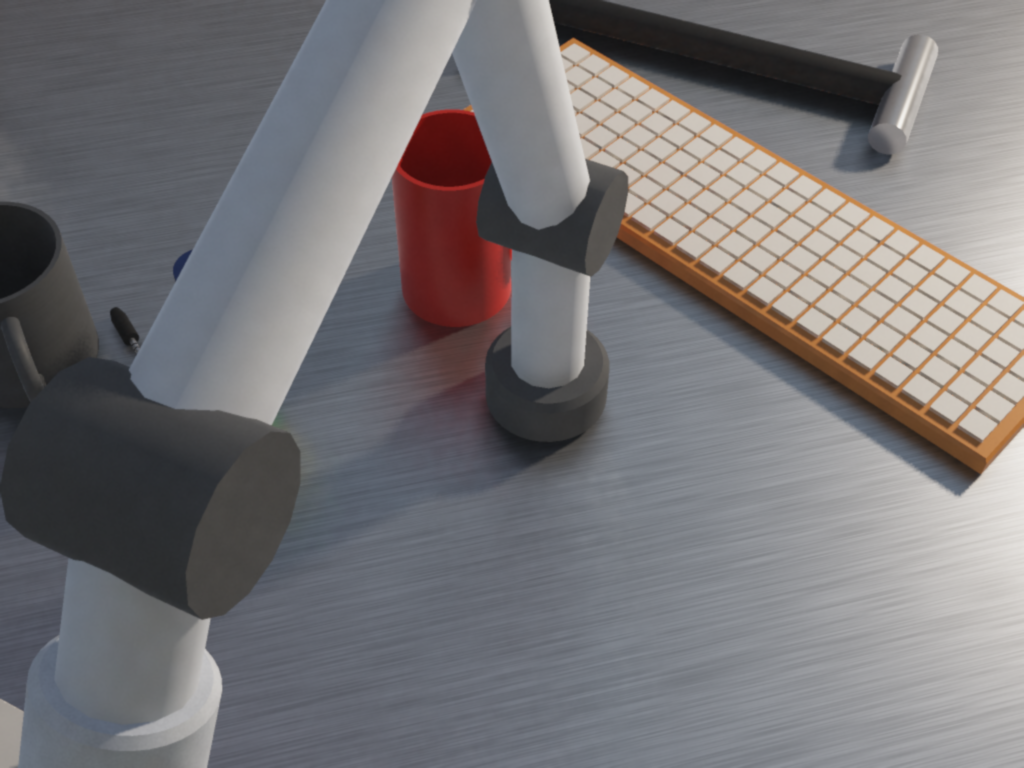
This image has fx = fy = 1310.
farther from lens, the plug near column 124, row 328 or the hammer near column 774, row 61:
hammer
which farther the spot at column 348, row 173 vs the spot at column 903, row 262:
spot at column 903, row 262
the keyboard near column 808, row 263 camera depth (cm):
83.2
estimated depth of the mug near column 445, row 225 (cm):
75.1
camera depth of the spot at column 838, row 268 (cm):
83.2
depth to the spot at column 145, row 393 (cm):
35.3
est. distance the mug near column 445, row 225 to the hammer near column 774, row 61 (cm):
34.2
distance between the keyboard near column 808, row 263 and the plug near column 124, row 328 (cm):
43.1
